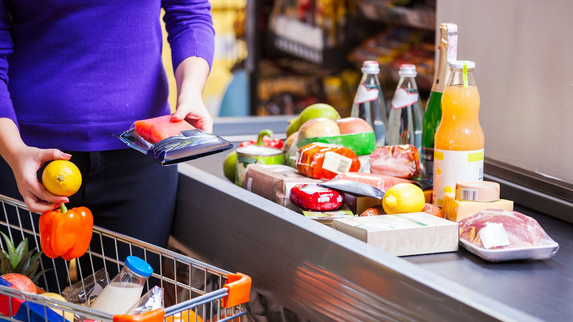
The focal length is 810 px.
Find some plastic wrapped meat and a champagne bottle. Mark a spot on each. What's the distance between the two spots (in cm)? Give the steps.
Plastic wrapped meat: pixel (505, 236), depth ≈ 126.0 cm
Champagne bottle: pixel (436, 96), depth ≈ 165.5 cm
Offset in the image plane ≈ 25.4 cm
Depth offset = 165.5 - 126.0 = 39.5 cm
Distance = √(offset in the image plane² + depth offset²) = √(25.4² + 39.5²) = 47.0 cm
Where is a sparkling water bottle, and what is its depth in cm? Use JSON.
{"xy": [406, 110], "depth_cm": 173.2}
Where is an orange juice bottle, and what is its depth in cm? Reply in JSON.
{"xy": [458, 132], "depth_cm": 142.4}
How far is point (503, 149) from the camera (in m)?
1.727
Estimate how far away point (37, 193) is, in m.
1.343
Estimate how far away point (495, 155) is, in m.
1.753
